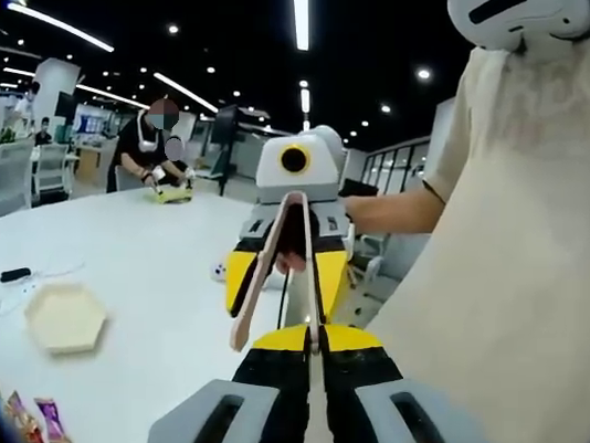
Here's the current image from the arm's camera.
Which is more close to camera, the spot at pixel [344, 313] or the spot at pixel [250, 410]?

Between the spot at pixel [344, 313] and the spot at pixel [250, 410], the lens is nearest to the spot at pixel [250, 410].

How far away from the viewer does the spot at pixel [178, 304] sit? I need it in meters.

The z-distance from the camera to the spot at pixel [178, 304] is 0.49 m.

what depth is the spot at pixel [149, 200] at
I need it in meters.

The distance between the lens and the spot at pixel [149, 200] is 1.21 m.

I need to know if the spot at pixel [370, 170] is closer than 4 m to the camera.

no

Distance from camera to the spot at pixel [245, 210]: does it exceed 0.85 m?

yes

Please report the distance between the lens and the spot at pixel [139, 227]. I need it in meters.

The distance from the camera to the spot at pixel [139, 227] comes out to 0.83 m.

